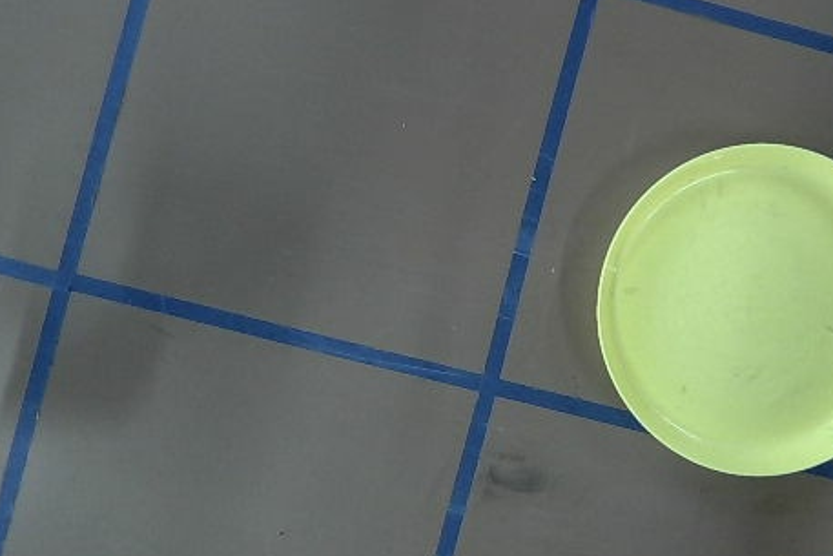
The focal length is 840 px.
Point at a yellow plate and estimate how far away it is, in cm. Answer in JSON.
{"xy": [762, 307], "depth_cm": 48.0}
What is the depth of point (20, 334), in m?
0.465
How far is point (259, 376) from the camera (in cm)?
47.1
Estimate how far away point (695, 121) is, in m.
0.480
